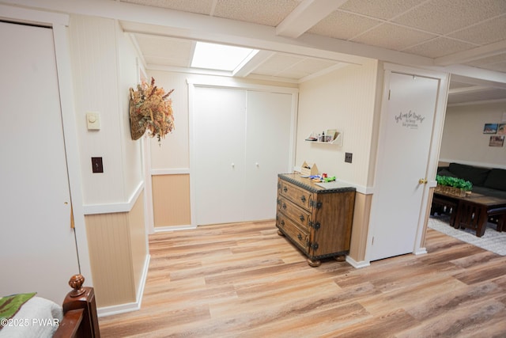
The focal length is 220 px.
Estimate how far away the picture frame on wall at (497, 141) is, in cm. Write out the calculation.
Edge pixels: (488, 141), (504, 141)
True size ≈ 31.6 cm
Size in the image = 504 - 488 = 16 px
Distance from the camera = focal length × true size / size in the image = 220 × 31.6 / 16 = 434.5 cm
